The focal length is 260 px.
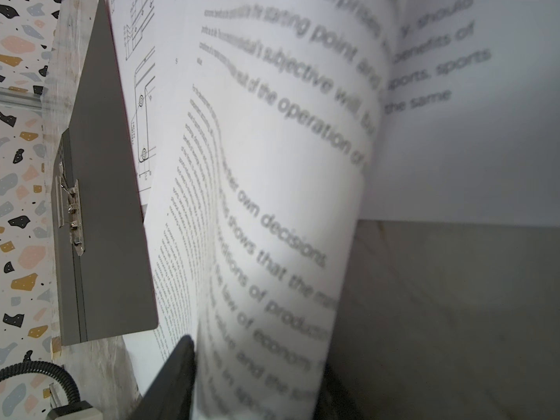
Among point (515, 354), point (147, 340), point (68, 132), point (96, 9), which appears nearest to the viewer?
point (515, 354)

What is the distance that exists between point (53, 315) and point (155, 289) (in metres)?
0.60

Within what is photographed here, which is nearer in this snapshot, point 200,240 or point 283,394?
point 283,394

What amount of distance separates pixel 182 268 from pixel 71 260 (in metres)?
0.34

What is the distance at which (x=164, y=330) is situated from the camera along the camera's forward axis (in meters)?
0.17

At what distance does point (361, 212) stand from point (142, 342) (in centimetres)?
20.3

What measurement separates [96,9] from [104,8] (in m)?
0.03

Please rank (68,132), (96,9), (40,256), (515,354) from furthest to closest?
(40,256) → (68,132) → (96,9) → (515,354)

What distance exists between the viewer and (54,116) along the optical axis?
1.573 ft

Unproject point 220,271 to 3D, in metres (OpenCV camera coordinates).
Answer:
(-0.017, 0.016, 0.074)

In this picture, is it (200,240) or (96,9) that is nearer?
(200,240)

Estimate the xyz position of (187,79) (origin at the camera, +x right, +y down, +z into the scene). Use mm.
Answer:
(-49, -64, 129)

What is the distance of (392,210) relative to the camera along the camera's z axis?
7.7 cm

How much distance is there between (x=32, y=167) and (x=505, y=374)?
37.63 inches

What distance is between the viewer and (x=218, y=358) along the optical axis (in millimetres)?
72

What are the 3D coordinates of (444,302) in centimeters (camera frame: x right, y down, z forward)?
(4.0, 2.1, 7.1)

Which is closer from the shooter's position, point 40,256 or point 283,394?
point 283,394

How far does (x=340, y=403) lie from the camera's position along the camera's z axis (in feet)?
0.22

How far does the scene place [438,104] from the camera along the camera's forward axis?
0.07 metres

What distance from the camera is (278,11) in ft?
0.20

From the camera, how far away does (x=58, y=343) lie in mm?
490

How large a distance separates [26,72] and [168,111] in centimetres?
76.4

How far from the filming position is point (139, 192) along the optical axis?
19.1cm
